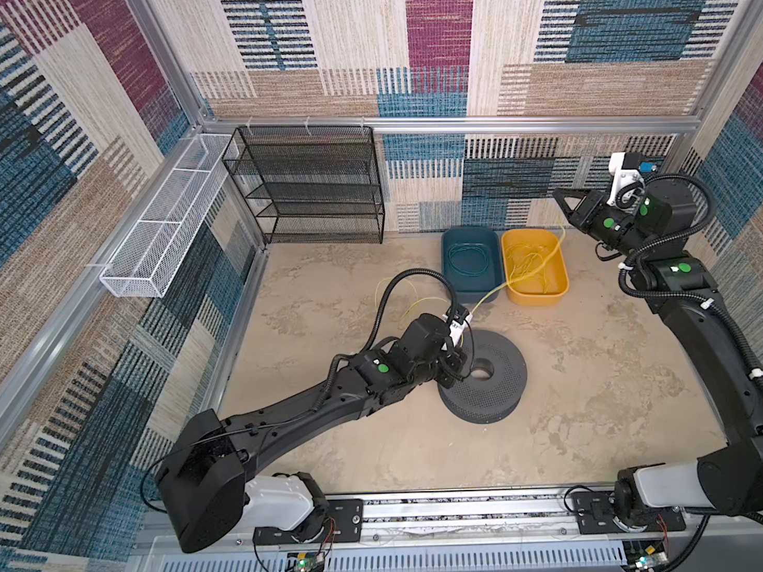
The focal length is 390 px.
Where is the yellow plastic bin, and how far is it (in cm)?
(534, 262), 113.1 cm
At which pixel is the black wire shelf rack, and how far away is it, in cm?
(298, 184), 112.2 cm
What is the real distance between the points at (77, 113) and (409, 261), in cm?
76.4
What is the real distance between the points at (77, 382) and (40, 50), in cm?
49.9
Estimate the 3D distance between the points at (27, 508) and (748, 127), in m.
1.408
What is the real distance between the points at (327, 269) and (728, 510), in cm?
100.5
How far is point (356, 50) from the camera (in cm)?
85.1
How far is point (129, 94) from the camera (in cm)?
74.9
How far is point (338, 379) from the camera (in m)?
0.538
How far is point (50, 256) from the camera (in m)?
0.582
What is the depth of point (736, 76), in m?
0.877
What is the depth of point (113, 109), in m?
0.709
